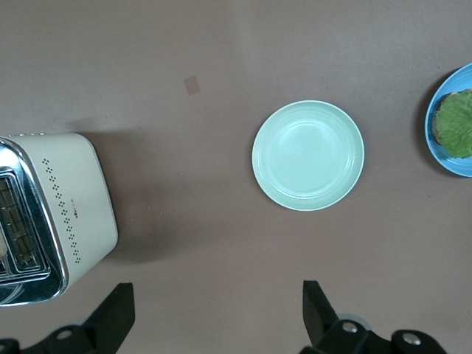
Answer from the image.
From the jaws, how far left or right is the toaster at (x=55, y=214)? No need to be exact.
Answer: Maybe 10 inches to the left.
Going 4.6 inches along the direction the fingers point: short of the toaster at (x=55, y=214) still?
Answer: yes
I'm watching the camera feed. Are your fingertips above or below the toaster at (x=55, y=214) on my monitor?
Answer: In the shot, the fingertips are below the toaster at (x=55, y=214).
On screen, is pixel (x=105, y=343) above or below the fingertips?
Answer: Pixel (x=105, y=343) appears below the fingertips in the shot.
